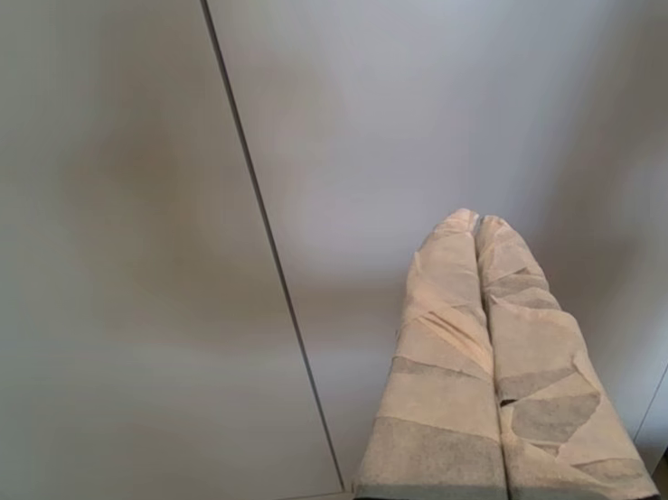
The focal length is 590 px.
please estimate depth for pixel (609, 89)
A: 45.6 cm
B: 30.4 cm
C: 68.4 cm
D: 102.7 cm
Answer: A: 45.6 cm
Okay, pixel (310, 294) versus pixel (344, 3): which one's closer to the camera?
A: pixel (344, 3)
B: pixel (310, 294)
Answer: A: pixel (344, 3)
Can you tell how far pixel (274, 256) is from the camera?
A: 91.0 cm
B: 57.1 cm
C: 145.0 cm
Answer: B: 57.1 cm
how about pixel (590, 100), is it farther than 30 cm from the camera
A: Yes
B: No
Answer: A: Yes
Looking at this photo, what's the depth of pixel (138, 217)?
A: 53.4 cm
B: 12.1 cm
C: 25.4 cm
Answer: A: 53.4 cm
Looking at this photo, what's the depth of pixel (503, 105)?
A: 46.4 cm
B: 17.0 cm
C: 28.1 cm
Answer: A: 46.4 cm
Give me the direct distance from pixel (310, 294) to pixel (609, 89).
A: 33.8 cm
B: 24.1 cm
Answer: A: 33.8 cm
